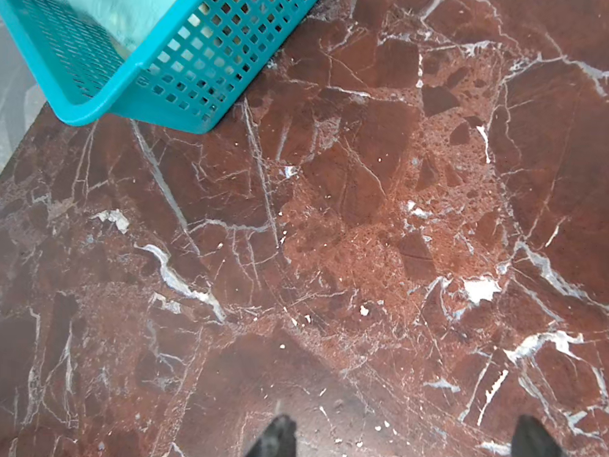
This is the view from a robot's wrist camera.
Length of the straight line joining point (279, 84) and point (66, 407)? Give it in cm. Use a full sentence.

The distance of point (279, 84) from point (66, 407) is about 30.5 cm.

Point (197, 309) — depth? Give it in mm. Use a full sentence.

From where the picture was taken, point (197, 309) is about 355 mm away.

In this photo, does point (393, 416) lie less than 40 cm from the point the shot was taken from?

Yes.

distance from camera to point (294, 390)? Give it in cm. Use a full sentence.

In camera coordinates, point (294, 390) has a depth of 29.1 cm.

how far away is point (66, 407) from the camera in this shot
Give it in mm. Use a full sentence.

Measured from the camera, point (66, 407) is 404 mm away.

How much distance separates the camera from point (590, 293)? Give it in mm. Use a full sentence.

Point (590, 293) lies at roughly 202 mm from the camera.

